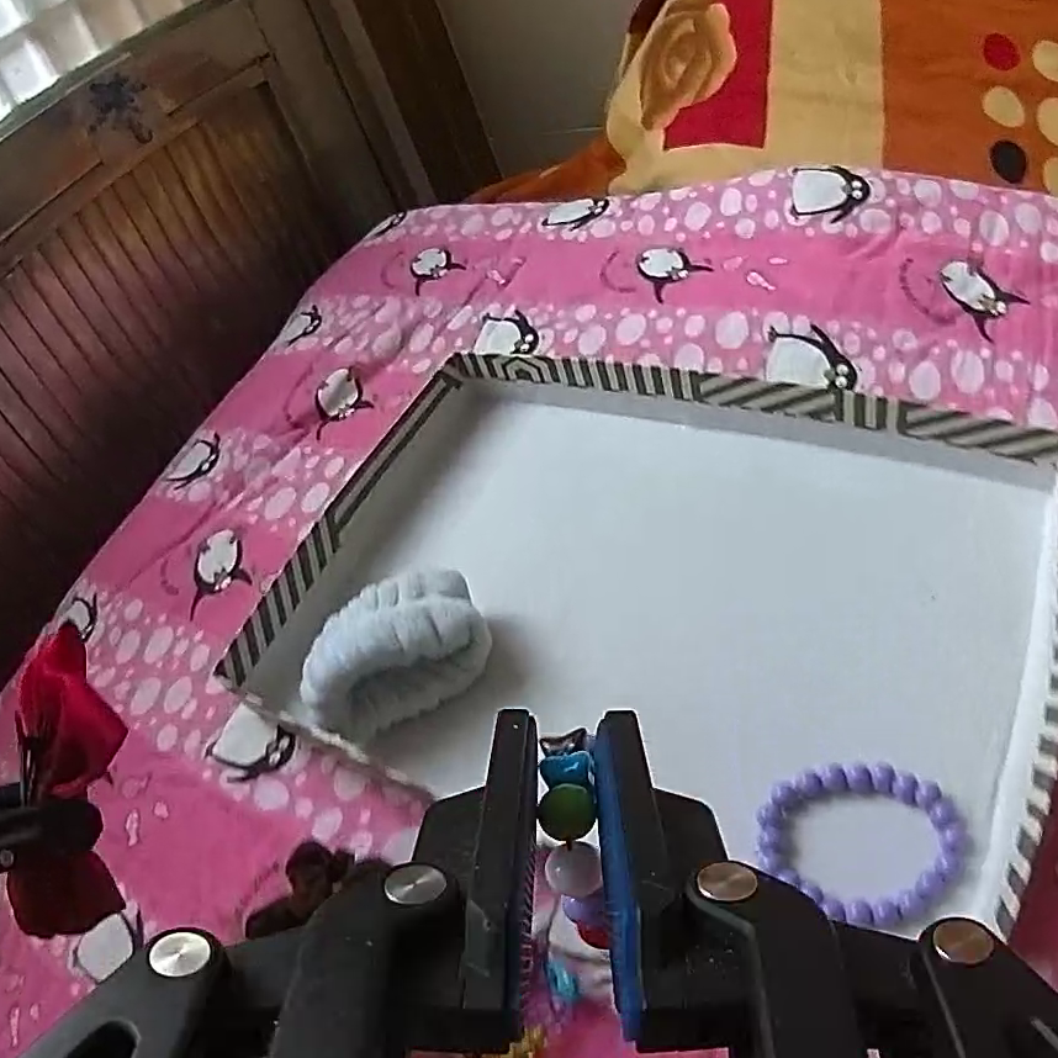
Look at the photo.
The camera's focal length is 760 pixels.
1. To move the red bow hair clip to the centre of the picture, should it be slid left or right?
right
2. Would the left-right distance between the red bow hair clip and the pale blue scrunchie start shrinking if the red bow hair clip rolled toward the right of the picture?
yes
